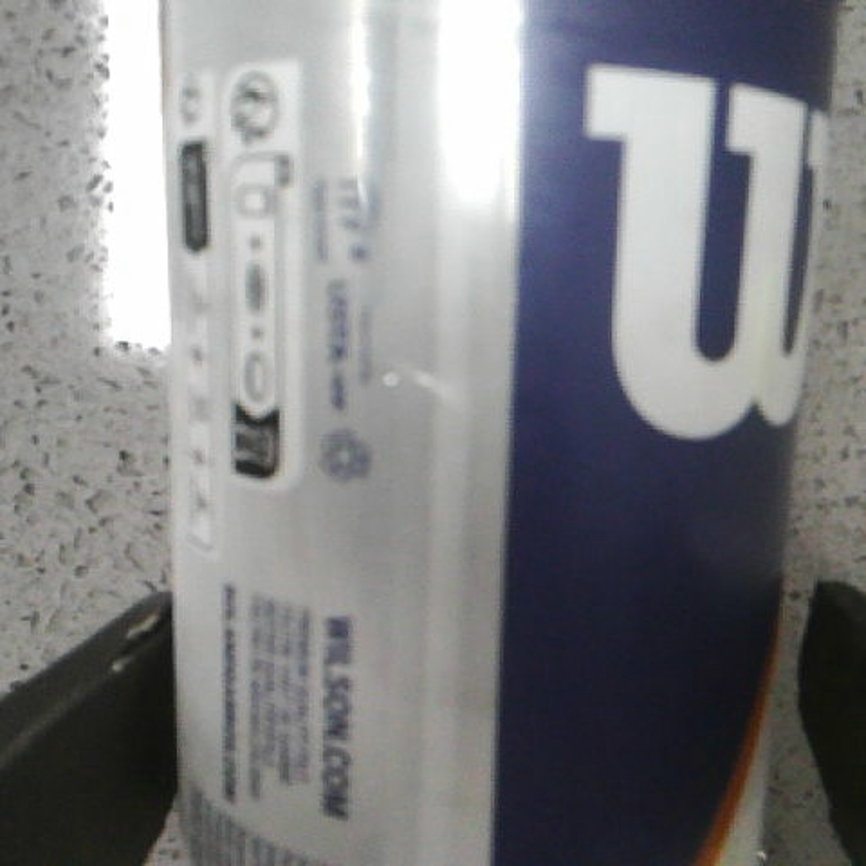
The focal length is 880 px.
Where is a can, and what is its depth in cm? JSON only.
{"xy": [491, 242], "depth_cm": 6.7}
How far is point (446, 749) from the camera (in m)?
0.074
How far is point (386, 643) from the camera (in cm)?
7.3
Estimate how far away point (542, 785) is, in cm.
7.6
